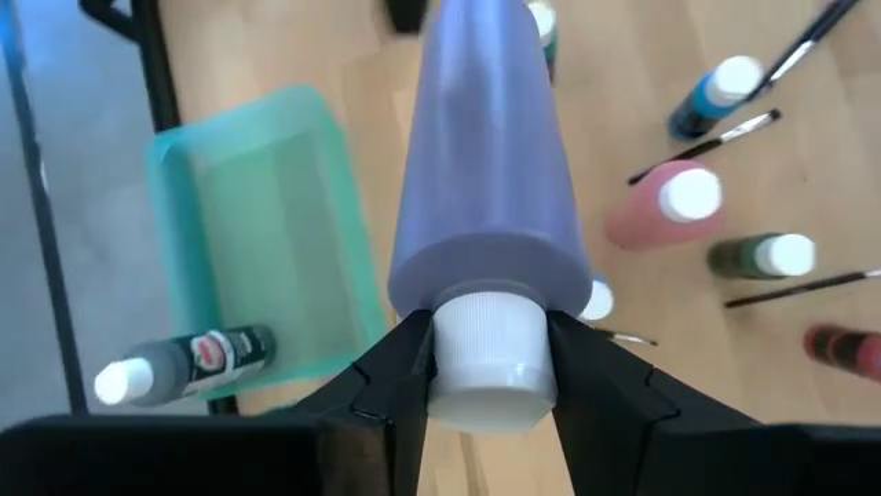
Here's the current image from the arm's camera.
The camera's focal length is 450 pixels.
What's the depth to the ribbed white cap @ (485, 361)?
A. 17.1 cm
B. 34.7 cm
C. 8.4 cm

C.

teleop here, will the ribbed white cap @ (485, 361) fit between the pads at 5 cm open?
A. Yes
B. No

A.

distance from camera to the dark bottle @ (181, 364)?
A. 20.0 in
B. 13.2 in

B.

